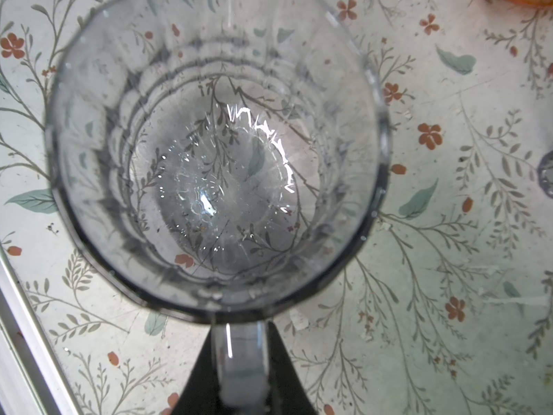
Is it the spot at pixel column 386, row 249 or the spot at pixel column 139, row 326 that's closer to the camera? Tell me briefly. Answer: The closer one is the spot at pixel column 139, row 326.
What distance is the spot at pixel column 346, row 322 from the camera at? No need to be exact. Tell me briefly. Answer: 6 in, roughly.
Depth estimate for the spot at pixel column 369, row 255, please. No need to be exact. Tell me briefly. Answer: Close to 6 in.
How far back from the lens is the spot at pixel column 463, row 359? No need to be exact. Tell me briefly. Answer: It's roughly 7 in from the lens.
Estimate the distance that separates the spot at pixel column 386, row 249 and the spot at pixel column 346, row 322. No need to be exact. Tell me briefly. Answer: About 2 in, straight-line.
